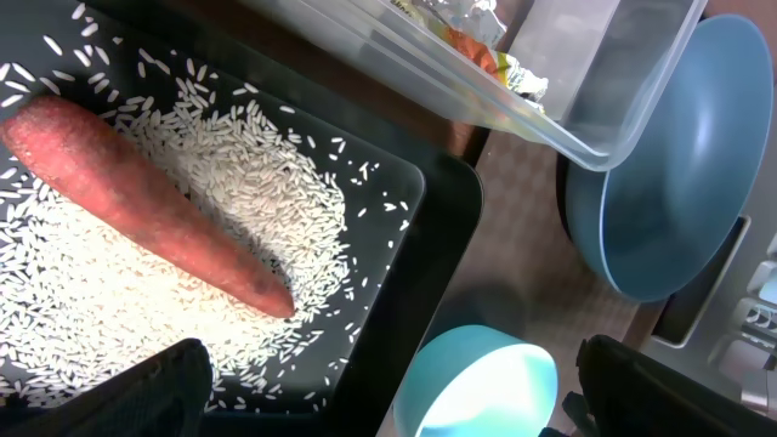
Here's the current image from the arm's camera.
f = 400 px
Relative to the end effector, the carrot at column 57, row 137 falls on the left.
The approach-axis offset between the TCP and the carrot is 5.3 centimetres.
Measured in the wrist cam image, the carrot's vertical distance from the end effector's aim line is 4.1 centimetres up.
